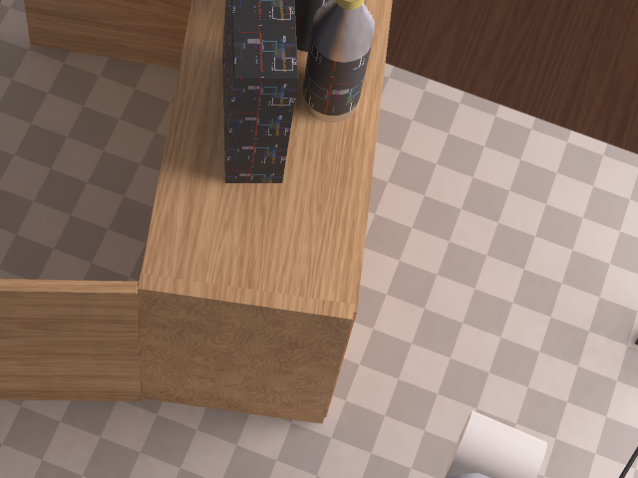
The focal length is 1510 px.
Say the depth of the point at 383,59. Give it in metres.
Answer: 1.70 m
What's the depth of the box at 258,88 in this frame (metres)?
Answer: 1.44 m
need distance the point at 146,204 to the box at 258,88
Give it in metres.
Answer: 0.55 m
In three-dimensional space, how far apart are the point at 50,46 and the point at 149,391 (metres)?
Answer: 0.52 m
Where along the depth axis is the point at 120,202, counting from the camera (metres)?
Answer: 1.95 m
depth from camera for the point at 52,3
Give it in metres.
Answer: 1.95 m
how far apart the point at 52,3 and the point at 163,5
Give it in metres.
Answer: 0.15 m
